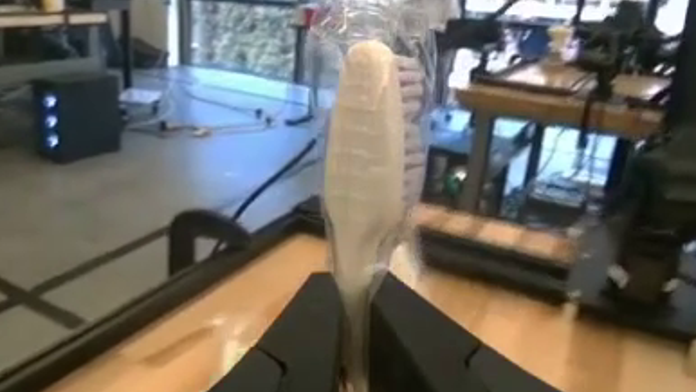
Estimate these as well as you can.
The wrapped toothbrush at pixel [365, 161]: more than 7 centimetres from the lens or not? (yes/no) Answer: yes
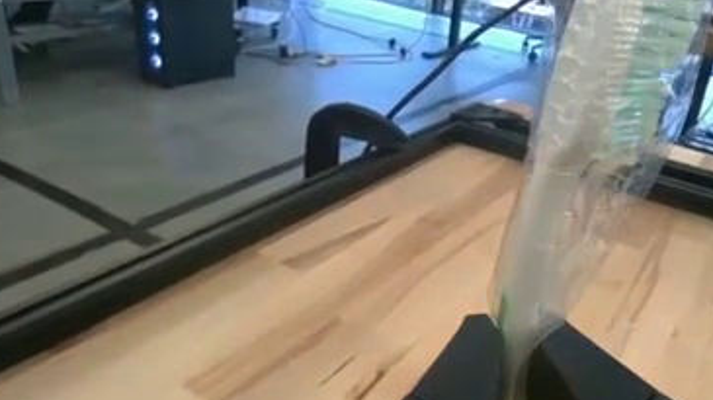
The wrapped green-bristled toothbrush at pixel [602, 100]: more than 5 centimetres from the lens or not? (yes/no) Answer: yes
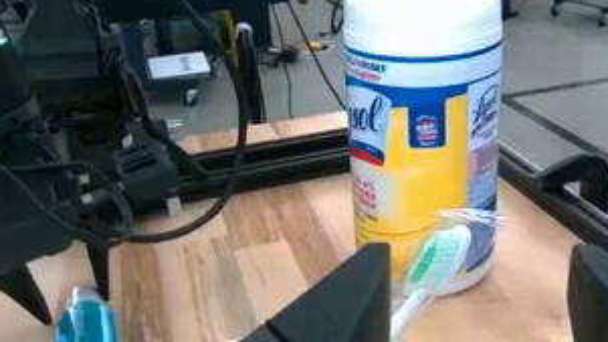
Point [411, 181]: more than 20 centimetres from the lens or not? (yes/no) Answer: yes
